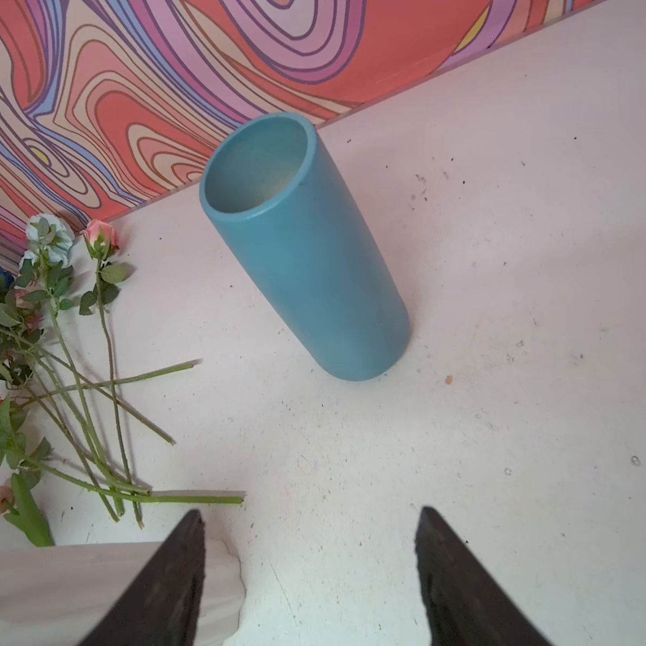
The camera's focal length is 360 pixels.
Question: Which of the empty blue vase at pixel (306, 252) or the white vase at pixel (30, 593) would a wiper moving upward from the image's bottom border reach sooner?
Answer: The white vase.

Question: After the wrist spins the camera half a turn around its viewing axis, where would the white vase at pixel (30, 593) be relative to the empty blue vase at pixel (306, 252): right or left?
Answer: Right.

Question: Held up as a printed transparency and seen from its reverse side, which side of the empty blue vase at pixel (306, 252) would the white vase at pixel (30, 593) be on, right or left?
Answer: Right.

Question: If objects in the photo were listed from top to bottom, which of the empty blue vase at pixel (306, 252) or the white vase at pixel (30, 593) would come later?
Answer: The white vase.

